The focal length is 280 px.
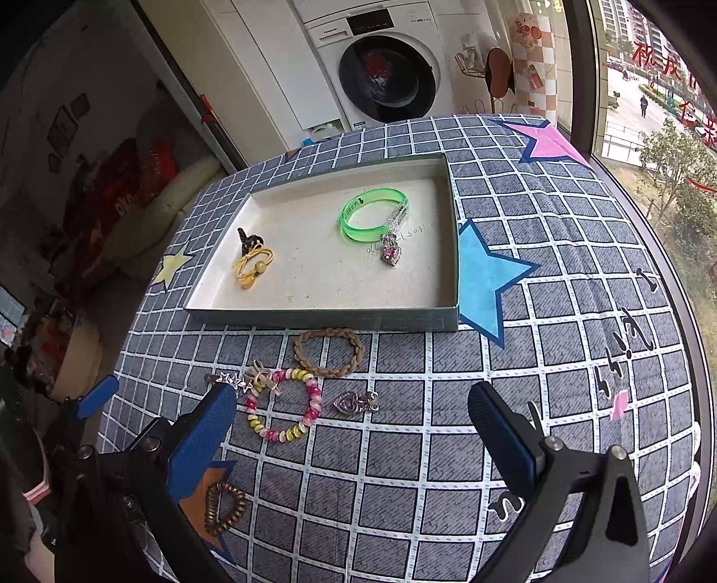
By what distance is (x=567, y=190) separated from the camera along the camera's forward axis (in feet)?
0.75

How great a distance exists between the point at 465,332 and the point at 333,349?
4.27 inches

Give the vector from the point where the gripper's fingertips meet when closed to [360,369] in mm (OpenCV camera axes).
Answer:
(7, 13, 82)

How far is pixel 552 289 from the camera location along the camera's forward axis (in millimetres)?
186

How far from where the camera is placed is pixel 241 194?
0.47 metres

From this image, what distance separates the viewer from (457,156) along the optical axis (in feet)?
1.04

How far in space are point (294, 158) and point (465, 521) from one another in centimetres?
57.6

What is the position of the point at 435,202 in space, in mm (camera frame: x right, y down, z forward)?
(93, -113, 276)

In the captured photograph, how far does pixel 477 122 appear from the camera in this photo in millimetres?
353

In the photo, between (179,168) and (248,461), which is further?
(179,168)

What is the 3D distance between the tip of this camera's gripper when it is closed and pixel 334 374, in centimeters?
8.5

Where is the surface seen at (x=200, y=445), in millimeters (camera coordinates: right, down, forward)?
(-49, 46, 72)

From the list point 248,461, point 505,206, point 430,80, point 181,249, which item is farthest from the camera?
point 430,80

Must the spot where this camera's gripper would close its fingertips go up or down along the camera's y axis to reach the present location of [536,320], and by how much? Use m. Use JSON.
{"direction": "up", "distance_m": 0.025}

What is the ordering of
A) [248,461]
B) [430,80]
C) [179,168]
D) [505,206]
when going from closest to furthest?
[248,461] < [505,206] < [430,80] < [179,168]

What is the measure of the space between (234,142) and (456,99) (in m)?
1.11

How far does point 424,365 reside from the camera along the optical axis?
195mm

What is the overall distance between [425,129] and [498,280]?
0.33m

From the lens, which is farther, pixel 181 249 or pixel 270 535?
pixel 181 249

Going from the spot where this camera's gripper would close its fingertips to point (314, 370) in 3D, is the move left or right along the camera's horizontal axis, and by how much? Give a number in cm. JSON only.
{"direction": "left", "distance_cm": 3.1}

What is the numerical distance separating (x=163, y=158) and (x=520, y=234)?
5.990 feet

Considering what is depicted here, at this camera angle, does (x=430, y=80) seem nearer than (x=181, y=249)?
No

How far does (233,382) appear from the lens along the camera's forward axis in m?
0.24

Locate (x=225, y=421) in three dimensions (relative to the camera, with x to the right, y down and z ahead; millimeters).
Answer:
(-48, 44, 91)

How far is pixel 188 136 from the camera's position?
1.17m

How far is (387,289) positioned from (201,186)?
1.29 meters

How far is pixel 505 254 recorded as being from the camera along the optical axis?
219 mm
